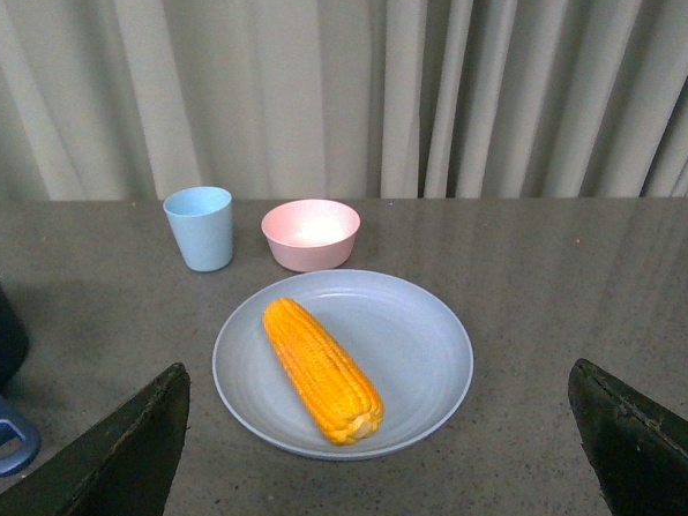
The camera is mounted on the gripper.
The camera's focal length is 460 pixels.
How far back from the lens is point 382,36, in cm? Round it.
61 centimetres
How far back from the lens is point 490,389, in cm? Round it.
40 centimetres
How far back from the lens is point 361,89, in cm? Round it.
65 centimetres
